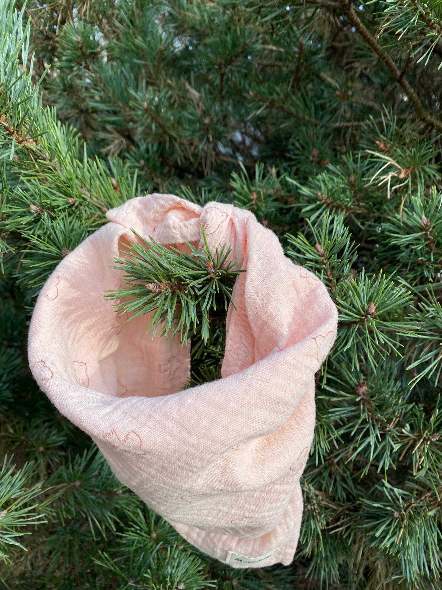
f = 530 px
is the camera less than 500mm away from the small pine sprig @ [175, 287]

yes

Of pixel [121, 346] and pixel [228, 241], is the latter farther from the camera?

no

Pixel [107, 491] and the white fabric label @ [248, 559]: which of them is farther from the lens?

pixel [107, 491]

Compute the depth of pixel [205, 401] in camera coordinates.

approx. 301mm

